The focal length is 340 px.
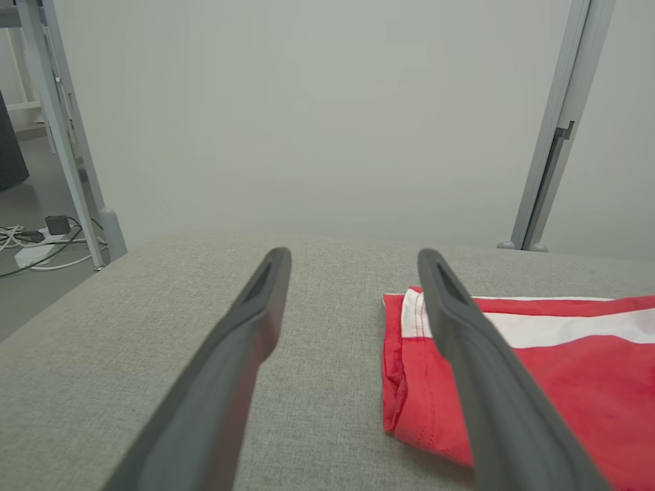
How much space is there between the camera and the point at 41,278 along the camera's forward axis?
113.0cm

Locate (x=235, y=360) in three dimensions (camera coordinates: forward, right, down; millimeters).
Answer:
(70, -18, 23)

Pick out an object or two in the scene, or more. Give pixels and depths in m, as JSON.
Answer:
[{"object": "frame leg", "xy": [65, 129], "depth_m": 0.858}, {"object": "garment", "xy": [610, 382], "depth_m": 0.200}]

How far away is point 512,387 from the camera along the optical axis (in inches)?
2.35

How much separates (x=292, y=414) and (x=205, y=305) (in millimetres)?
154

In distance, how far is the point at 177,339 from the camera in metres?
0.298

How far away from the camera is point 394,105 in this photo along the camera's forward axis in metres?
0.640

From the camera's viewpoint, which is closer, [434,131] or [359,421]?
[359,421]

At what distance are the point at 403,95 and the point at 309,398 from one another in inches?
22.84

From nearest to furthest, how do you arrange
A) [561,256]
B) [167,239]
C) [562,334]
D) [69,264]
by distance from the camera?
1. [562,334]
2. [561,256]
3. [167,239]
4. [69,264]

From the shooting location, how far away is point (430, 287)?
0.089 metres

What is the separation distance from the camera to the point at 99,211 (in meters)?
0.916

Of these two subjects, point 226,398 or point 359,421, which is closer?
point 226,398

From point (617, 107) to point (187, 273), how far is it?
2.523 ft

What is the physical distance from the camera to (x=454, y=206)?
71.2cm

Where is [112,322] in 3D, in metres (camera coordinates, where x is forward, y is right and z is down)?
(0.323, -0.194, 0.070)

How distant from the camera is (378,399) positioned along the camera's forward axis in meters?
0.230

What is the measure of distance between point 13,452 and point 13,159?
1914mm
